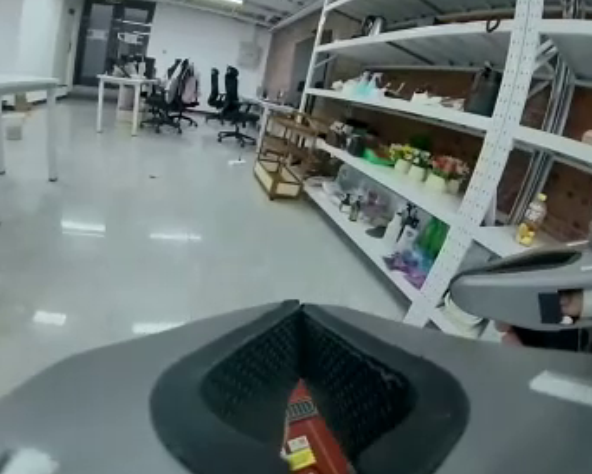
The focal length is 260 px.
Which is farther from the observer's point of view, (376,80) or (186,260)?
(376,80)

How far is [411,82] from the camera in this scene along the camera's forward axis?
1.826 meters

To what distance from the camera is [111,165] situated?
81.91 inches

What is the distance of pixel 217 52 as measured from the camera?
15.410 feet

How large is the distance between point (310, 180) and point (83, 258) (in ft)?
5.923

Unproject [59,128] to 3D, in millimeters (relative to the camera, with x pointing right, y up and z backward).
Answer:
(-3194, 1266, -2569)

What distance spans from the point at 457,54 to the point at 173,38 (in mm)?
5765

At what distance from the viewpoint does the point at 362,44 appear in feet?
4.874

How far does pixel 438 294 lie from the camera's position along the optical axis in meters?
1.100

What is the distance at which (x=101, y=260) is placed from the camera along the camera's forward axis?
1.136 meters

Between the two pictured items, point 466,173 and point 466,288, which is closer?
point 466,288

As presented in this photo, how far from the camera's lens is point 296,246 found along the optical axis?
1.727m

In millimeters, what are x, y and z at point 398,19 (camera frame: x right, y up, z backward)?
(953, 1896, -1724)

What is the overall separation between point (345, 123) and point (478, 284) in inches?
94.67

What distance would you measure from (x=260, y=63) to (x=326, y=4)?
3775 mm

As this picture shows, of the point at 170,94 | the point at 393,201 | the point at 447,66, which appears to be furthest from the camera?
the point at 170,94

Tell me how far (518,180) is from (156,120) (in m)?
4.731

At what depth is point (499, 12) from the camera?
1.017m

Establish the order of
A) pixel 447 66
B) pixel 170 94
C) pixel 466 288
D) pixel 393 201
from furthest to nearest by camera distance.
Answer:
pixel 170 94 > pixel 393 201 > pixel 447 66 > pixel 466 288

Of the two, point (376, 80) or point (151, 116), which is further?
point (151, 116)

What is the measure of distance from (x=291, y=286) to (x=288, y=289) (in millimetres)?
38

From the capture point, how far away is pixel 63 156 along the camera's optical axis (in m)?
1.942

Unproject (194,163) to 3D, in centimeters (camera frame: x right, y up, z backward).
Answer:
(-112.0, 77.7, -267.1)
